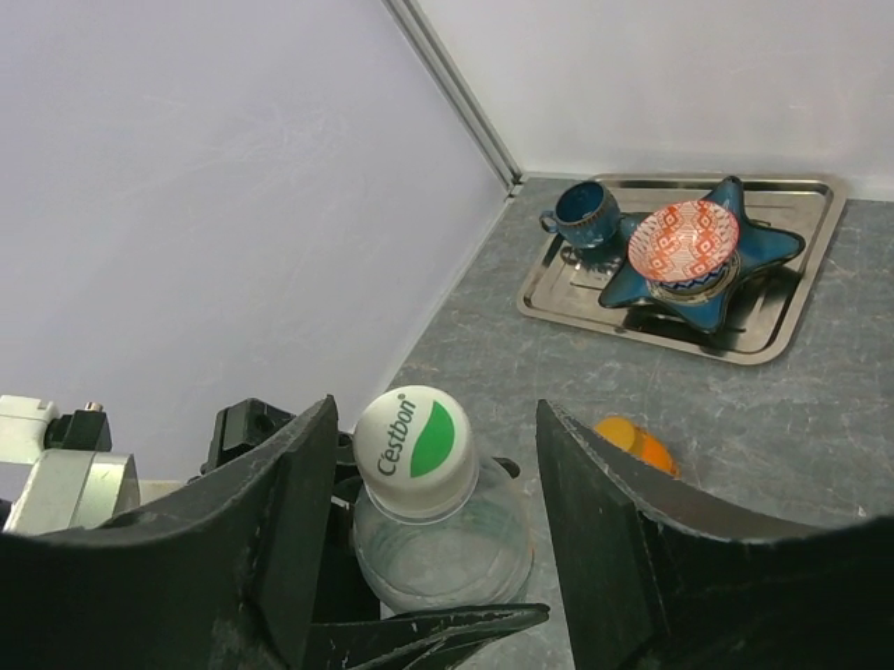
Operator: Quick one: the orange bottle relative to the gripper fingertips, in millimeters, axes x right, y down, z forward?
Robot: [154, 62, 332]
